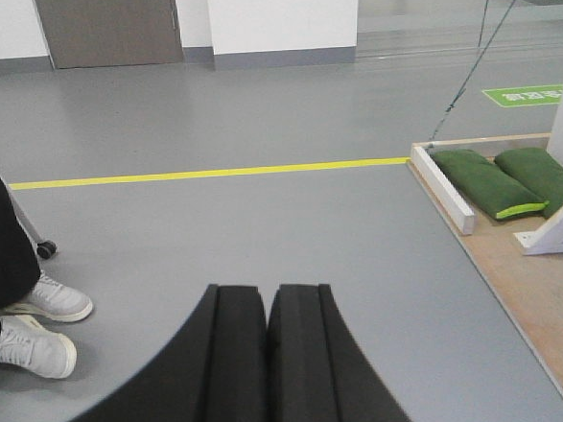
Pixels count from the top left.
Query: the camera and the spot at x=56, y=58 less than 700 centimetres apart? Reply YES or NO.
Result: YES
Query: the camera and the spot at x=269, y=1 less than 720 centimetres apart? Reply YES or NO.
Result: YES
Query: the camera and the spot at x=480, y=416 less than 130 centimetres apart? Reply YES or NO.
Result: YES
Query: the camera and the spot at x=561, y=160 less than 300 centimetres apart? Reply YES or NO.
Result: YES
Query: the camera and the spot at x=256, y=275 less than 200 centimetres apart? Reply YES or NO.
Result: YES
Query: the camera and the spot at x=304, y=227 less than 79 centimetres apart? Reply YES or NO.
Result: NO
Query: Can you tell how far the spot at x=397, y=57 is from the camera? In cm, please. A rough figure will do. Tell me briefly.
Result: About 317 centimetres from the camera.
